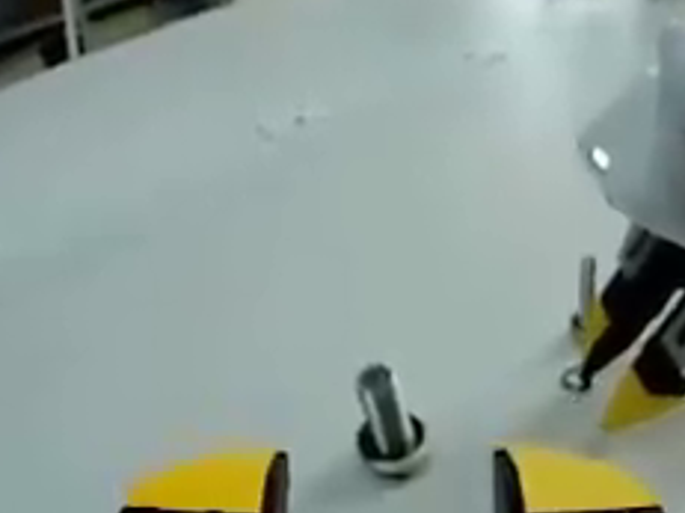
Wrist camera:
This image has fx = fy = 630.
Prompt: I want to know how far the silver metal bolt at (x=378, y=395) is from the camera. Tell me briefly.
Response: Estimated at 0.273m.

